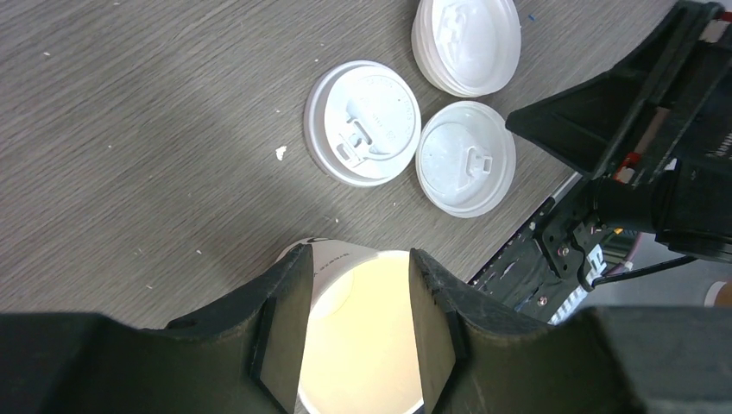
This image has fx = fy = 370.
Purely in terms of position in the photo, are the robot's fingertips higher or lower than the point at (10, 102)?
Lower
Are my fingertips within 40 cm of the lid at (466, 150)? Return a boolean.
True
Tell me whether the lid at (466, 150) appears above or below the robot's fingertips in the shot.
Above
